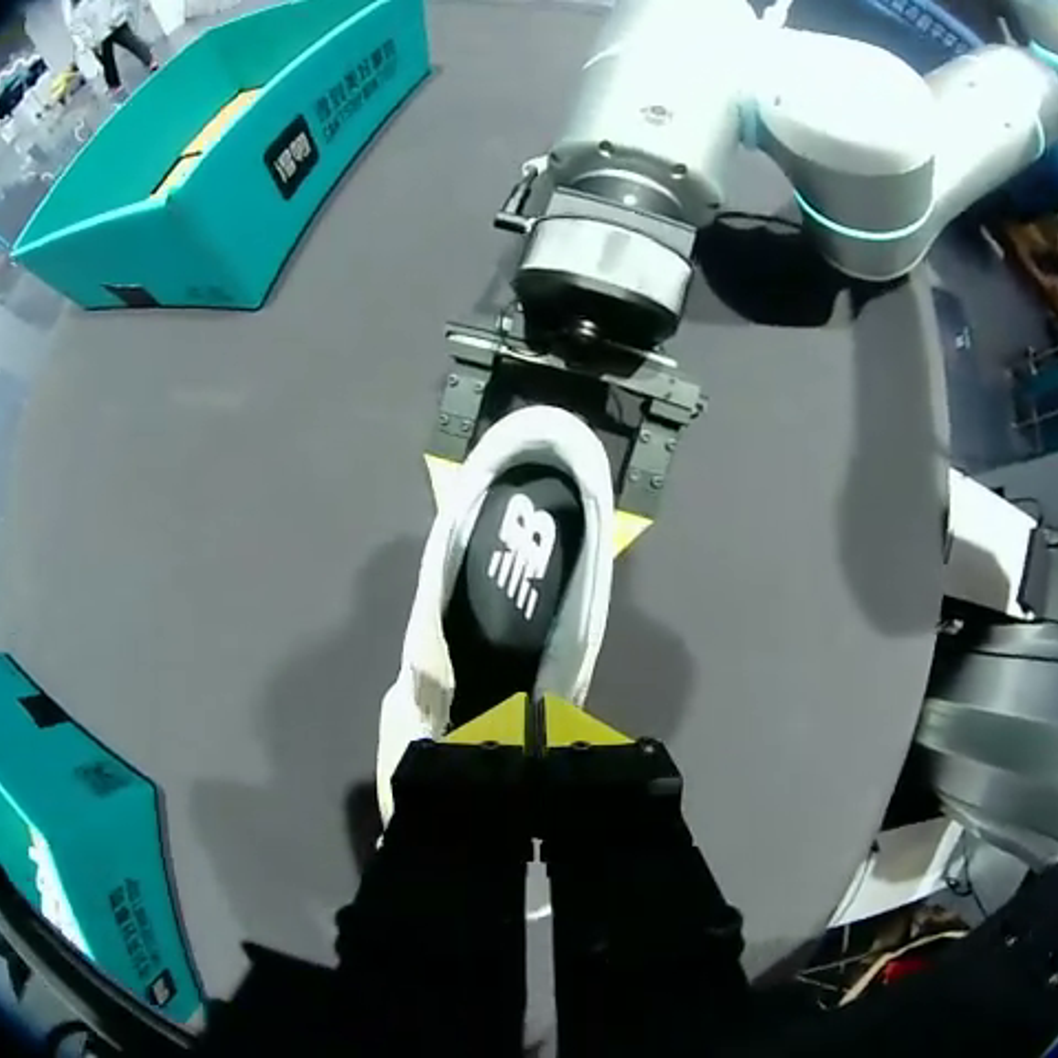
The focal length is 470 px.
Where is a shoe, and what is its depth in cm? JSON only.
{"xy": [508, 618], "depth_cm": 24.0}
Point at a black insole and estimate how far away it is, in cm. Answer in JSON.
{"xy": [525, 541], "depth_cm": 24.4}
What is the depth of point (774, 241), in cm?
32.8
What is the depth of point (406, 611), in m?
0.27
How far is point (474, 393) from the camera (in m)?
0.23
